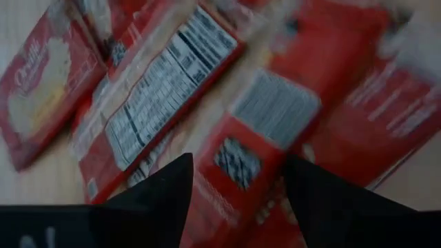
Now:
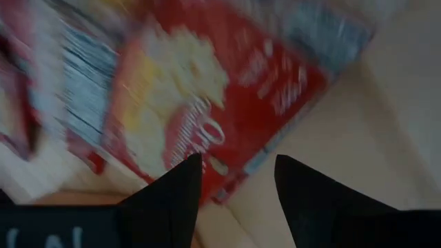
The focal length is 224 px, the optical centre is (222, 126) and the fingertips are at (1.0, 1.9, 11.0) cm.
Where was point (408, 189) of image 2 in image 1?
out of view
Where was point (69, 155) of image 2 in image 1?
[72, 172]
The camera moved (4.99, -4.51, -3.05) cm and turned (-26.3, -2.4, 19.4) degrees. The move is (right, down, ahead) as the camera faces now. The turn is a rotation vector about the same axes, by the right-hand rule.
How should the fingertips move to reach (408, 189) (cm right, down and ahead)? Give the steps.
In image 1: out of view, so can't triangulate
Estimated depth ≈ 12.3 cm
Right of the camera ≈ 10.4 cm
Down from the camera ≈ 3.5 cm
From the fingertips = (right, down, depth) - fingertips = (10.4, 3.5, 12.3) - (1.0, 1.9, 11.0) = (9.4, 1.6, 1.3) cm
Is that point where the fingertips would close? no
